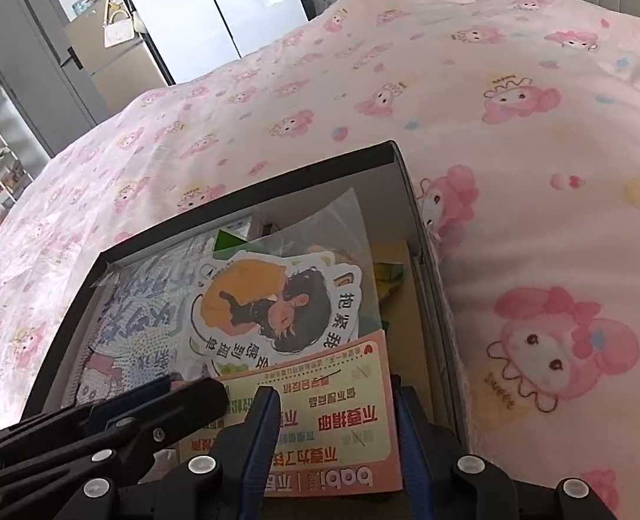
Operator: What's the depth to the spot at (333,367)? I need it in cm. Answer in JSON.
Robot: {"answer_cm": 12.4}
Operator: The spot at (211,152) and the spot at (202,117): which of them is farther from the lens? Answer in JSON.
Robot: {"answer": "spot at (202,117)"}
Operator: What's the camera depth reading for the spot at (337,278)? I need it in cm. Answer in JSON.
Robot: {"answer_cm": 14.5}
